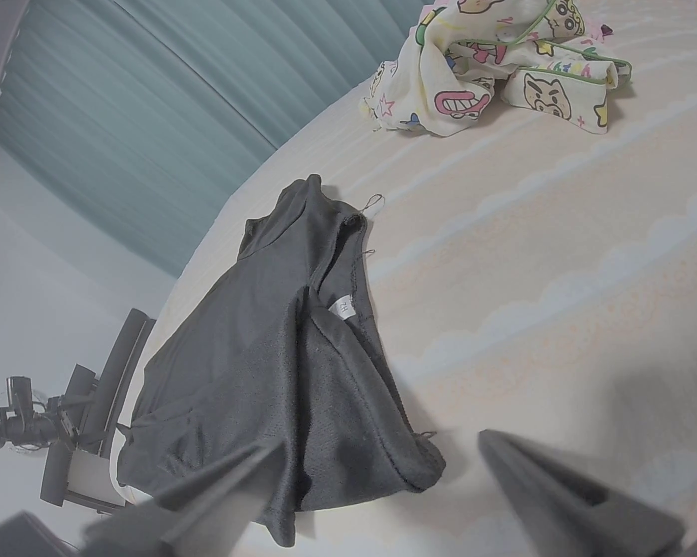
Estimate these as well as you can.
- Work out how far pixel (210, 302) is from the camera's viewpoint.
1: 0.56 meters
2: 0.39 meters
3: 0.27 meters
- 2: 0.39 meters
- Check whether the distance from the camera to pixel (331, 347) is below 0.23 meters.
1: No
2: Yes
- 2: Yes
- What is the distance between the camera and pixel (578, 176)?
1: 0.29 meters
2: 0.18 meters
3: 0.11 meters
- 3: 0.11 meters
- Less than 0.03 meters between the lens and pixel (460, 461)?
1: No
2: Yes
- 1: No
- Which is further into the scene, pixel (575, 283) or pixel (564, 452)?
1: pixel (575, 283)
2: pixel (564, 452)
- 1: pixel (575, 283)
